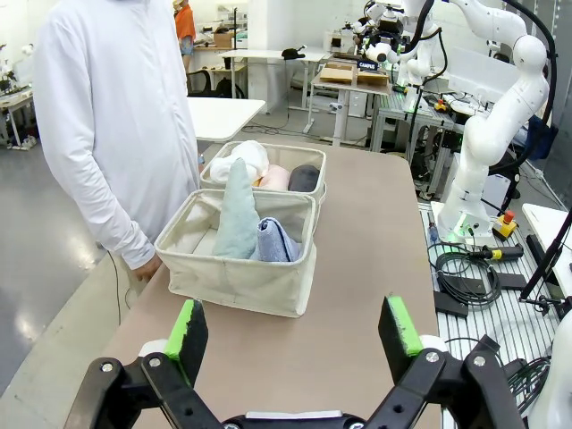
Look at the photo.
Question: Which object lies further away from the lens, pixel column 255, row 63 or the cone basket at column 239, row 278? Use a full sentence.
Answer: In terms of distance to the camera, between pixel column 255, row 63 and the cone basket at column 239, row 278 the larger belongs to pixel column 255, row 63.

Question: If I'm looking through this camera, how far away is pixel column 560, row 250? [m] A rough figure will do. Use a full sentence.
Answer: From the viewpoint of this photo, pixel column 560, row 250 is 0.57 metres away.

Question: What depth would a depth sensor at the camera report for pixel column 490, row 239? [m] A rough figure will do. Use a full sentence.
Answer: Pixel column 490, row 239 lies at roughly 0.97 metres from the camera.

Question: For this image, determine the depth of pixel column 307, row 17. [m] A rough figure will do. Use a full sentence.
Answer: The photo places pixel column 307, row 17 at a depth of 3.90 metres.

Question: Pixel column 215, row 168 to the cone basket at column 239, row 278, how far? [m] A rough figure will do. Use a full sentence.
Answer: The cone basket at column 239, row 278 lies at a distance from pixel column 215, row 168 of about 0.29 metres.

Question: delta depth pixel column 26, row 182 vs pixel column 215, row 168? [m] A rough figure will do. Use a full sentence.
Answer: Along the optical axis, pixel column 26, row 182 lies beyond pixel column 215, row 168 by 1.94 metres.

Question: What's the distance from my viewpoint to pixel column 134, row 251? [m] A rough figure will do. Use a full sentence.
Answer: In camera coordinates, pixel column 134, row 251 has a depth of 0.73 metres.

